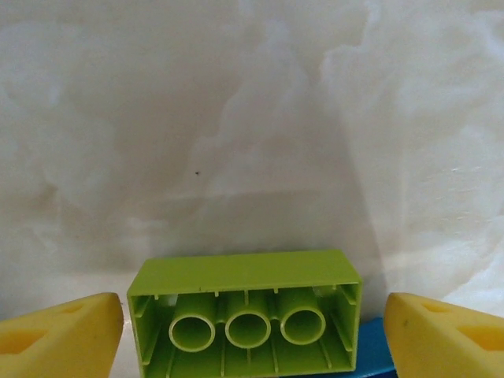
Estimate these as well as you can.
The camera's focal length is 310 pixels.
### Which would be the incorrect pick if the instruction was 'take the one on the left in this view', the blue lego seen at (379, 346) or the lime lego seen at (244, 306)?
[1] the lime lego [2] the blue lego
2

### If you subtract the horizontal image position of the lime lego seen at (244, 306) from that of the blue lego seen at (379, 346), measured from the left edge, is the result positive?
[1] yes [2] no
1

